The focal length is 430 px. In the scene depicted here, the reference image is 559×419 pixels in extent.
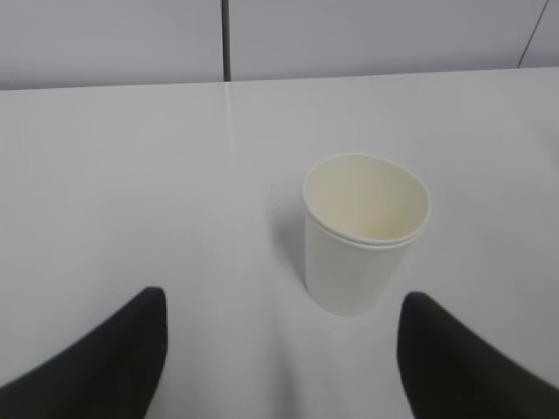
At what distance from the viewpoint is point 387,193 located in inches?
10.59

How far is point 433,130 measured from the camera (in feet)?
1.442

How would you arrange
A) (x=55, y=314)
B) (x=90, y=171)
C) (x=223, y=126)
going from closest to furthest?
(x=55, y=314) → (x=90, y=171) → (x=223, y=126)

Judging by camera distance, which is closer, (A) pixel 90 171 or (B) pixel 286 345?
(B) pixel 286 345

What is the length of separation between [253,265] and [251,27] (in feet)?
0.916

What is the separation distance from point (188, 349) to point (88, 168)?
0.192 m

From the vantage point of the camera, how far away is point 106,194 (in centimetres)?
34.5

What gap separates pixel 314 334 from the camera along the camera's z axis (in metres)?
0.266

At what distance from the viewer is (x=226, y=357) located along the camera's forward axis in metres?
0.252

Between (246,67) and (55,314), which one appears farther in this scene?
(246,67)

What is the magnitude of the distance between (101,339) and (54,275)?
23.1 cm

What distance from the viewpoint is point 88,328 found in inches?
10.25

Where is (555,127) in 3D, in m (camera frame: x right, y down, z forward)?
(0.291, -0.072, 0.457)

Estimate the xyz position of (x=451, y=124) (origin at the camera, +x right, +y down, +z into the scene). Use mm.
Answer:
(178, -74, 449)

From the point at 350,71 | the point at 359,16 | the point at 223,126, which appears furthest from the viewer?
the point at 350,71

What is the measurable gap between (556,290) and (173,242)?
27.2 cm

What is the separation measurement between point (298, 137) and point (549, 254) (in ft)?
0.753

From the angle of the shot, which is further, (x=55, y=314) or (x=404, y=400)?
(x=55, y=314)

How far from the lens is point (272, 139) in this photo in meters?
0.413

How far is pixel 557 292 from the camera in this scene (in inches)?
11.79

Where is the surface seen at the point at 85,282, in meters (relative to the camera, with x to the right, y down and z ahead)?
(-0.128, 0.057, 0.284)

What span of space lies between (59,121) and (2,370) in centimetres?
24.7

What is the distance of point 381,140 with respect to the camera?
0.422 metres
